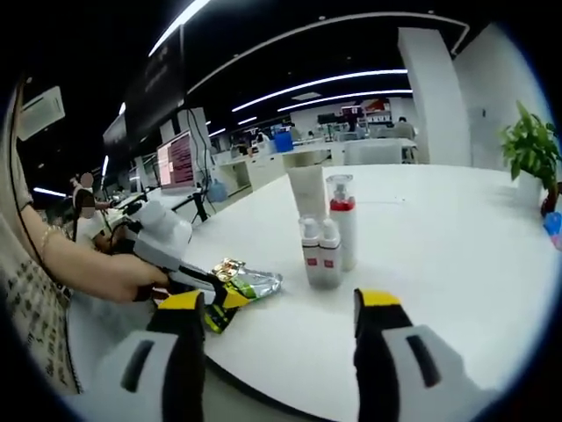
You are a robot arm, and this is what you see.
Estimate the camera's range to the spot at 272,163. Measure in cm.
The z-distance from the camera to the spot at 272,163 is 285.6 centimeters.
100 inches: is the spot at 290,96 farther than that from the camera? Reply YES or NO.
YES.
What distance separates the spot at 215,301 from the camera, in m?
The camera is separated from the spot at 215,301 by 0.219 meters.
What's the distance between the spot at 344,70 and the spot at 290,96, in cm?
The distance separating the spot at 344,70 and the spot at 290,96 is roughly 197.3 centimeters.
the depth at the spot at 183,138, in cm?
From the lens, the spot at 183,138 is about 61.5 centimeters away.
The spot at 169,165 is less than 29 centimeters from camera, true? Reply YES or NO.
NO.
